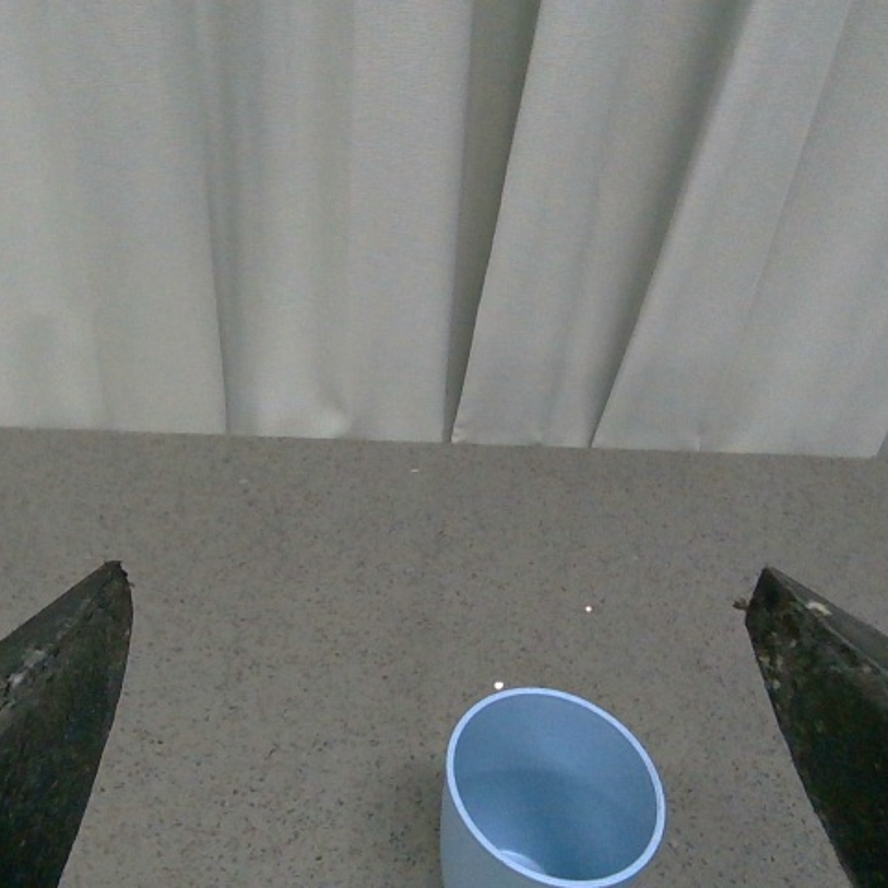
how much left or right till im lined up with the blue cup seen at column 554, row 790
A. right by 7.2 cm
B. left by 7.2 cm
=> A
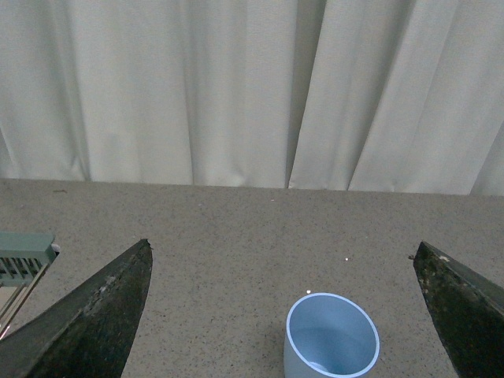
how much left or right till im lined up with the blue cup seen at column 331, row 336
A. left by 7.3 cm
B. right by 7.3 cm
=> B
